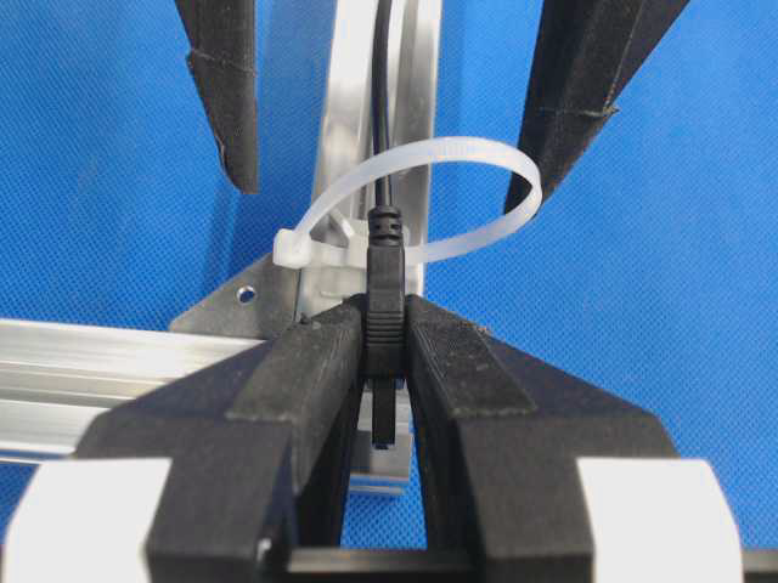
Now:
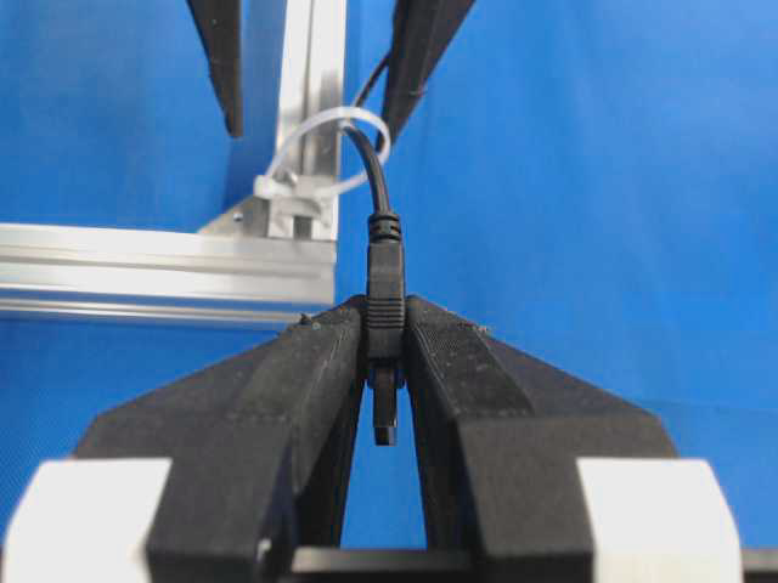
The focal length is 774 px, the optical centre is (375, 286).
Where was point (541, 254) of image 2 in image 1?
[769, 351]
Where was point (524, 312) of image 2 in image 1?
[741, 465]
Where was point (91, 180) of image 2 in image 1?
[20, 201]
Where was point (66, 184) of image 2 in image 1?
out of view
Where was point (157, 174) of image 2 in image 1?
[127, 191]
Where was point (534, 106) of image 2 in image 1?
[753, 77]
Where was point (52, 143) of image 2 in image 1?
out of view
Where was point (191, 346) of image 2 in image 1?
hidden
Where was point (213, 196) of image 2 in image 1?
[216, 232]
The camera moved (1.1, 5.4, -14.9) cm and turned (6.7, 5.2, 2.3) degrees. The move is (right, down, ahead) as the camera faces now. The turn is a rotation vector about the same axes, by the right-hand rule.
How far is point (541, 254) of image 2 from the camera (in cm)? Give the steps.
In image 1: (769, 351)
Lens distortion: small
With the camera's turn undone = (769, 351) rotated by (-6.7, -5.2, -2.3) degrees = (693, 425)
Shift in y = 425 − 254 = 171 px
Pixels from centre = 425 − 286 = 139 px
Depth = (focal length × move down − pixels from centre × move ahead) ÷ shift = (774 × 5.4 − 139 × (-14.9)) ÷ 171 = (4179.6 − (-2071.1)) ÷ 171 = 6250.7 ÷ 171 = 36.6 cm
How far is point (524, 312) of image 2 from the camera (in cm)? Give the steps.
In image 1: (741, 465)
Lens distortion: small
With the camera's turn undone = (741, 465) rotated by (-6.7, -5.2, -2.3) degrees = (677, 541)
Shift in y = 541 − 312 = 229 px
Pixels from centre = 541 − 286 = 255 px
Depth = (focal length × move down − pixels from centre × move ahead) ÷ shift = (774 × 5.4 − 255 × (-14.9)) ÷ 229 = (4179.6 − (-3799.5)) ÷ 229 = 7979.1 ÷ 229 = 34.8 cm
